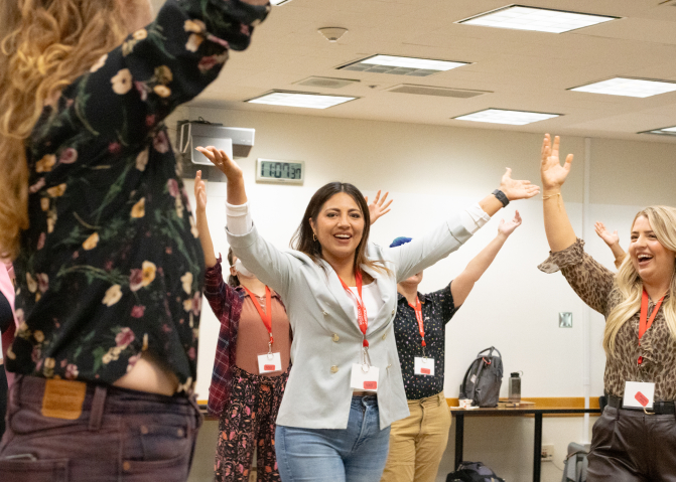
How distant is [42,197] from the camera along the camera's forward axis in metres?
1.41

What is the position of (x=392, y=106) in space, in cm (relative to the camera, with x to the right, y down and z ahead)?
(46, -115, 963)

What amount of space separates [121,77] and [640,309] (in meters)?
2.99

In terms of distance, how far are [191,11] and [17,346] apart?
1.61 feet

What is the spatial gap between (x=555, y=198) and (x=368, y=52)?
3.79 m

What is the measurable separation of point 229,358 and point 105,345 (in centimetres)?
483

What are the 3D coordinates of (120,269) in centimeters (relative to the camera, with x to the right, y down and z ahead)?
(-27, 4, 139)

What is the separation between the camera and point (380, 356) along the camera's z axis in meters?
4.03

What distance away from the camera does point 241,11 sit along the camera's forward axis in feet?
4.32

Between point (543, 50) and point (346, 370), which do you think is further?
point (543, 50)

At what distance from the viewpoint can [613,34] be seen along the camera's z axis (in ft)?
23.5

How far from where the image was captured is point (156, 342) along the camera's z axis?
1.40 meters

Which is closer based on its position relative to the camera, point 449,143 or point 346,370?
point 346,370

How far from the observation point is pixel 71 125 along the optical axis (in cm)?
136

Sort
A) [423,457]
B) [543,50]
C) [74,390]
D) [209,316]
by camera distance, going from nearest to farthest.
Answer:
[74,390], [423,457], [543,50], [209,316]

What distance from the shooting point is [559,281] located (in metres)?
10.9

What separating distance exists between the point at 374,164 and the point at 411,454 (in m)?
4.69

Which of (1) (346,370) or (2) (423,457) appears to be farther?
(2) (423,457)

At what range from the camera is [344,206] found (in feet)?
13.6

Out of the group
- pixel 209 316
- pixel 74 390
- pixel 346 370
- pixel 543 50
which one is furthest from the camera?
pixel 209 316

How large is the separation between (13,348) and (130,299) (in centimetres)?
19

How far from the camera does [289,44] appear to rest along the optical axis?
7.50 m

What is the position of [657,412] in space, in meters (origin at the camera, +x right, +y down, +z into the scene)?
(1.06, 0.57, 3.77)
